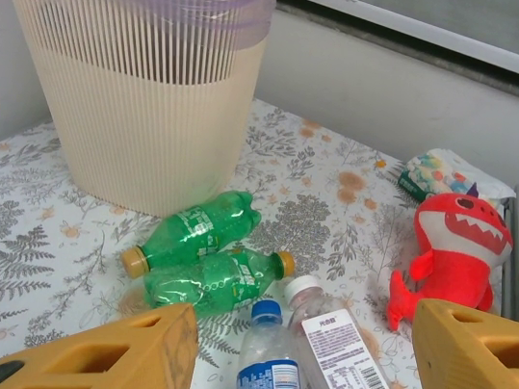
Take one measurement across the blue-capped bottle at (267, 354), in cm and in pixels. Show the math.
Physical span ≈ 4.7 cm
Endpoints: (240, 354), (293, 354)
Span in the image = 293 − 240 = 53 px
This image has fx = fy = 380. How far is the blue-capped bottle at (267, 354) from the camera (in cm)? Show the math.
Depth = focal length × physical span ÷ span in the image = 380 × 4.7 ÷ 53 = 33.7 cm
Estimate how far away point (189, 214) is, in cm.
41.5
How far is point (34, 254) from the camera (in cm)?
40.8
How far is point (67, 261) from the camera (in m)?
0.41
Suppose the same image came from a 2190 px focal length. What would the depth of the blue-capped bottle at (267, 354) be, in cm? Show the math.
Depth = focal length × physical span ÷ span in the image = 2190 × 4.7 ÷ 53 = 194.2 cm
